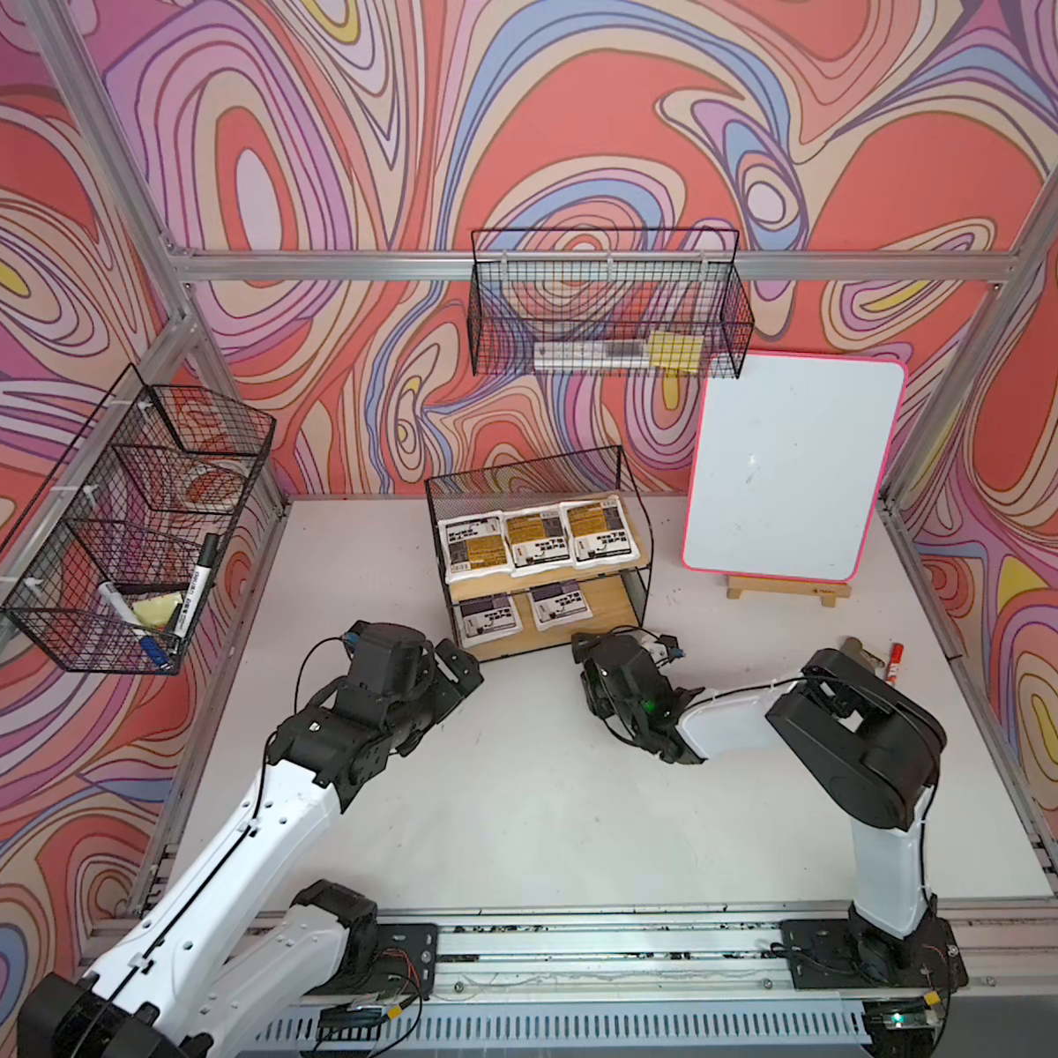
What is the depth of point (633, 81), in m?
0.777
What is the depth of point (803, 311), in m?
0.992
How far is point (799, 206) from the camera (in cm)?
88.3
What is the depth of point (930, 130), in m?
0.809
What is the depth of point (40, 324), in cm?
70.0
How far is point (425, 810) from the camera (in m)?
0.871
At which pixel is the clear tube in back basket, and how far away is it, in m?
(561, 353), 0.831 m
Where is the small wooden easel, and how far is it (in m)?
(827, 592), 1.030 m
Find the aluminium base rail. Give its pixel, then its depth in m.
(440, 984), 0.738 m
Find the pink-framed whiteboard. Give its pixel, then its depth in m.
(793, 453), 0.954 m
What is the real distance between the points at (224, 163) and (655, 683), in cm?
85.0
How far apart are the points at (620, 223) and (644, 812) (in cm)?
80.6
